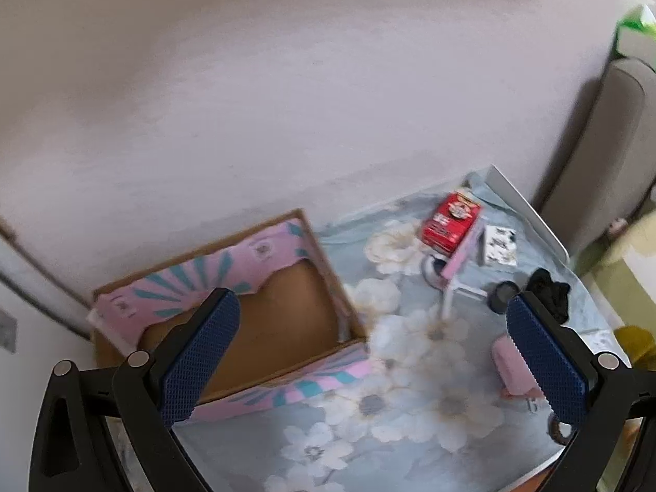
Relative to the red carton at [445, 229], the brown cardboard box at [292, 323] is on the left in the image.
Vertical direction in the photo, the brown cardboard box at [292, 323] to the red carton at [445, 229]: up.
